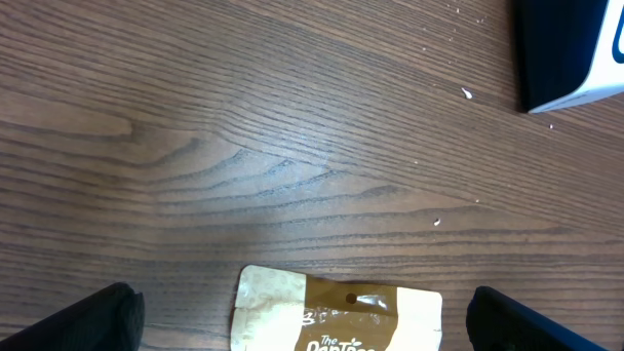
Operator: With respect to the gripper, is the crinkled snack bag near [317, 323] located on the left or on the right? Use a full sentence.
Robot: The crinkled snack bag near [317, 323] is positioned to the gripper's right.
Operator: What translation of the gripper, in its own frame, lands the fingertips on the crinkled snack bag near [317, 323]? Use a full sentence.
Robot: Measured from the fingertips in the end effector's frame, the crinkled snack bag near [317, 323] lies 1.4 centimeters to the right, 10.4 centimeters down and 8.5 centimeters forward.
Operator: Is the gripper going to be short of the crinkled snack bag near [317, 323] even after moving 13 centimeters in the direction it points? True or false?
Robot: False.
